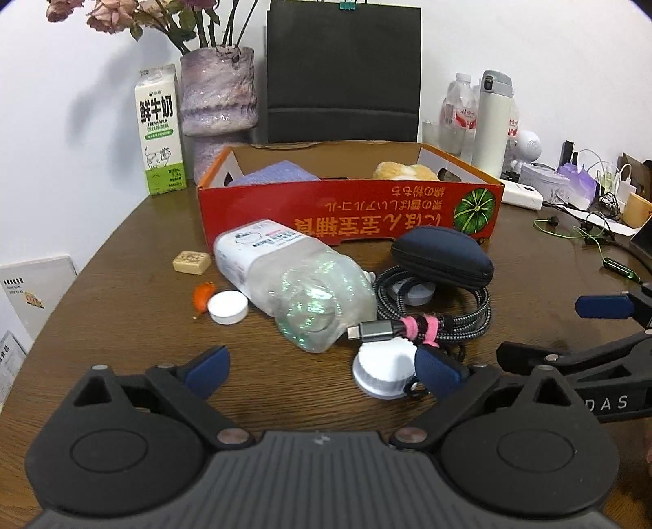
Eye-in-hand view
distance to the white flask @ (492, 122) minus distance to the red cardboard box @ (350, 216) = 155 millimeters
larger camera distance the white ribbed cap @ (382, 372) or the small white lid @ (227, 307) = the small white lid
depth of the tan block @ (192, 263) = 265 millimeters
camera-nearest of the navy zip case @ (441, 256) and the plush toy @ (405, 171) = the navy zip case
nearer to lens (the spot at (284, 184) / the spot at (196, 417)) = the spot at (196, 417)
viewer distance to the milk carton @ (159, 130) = 424 millimeters
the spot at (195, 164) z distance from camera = 480 millimeters
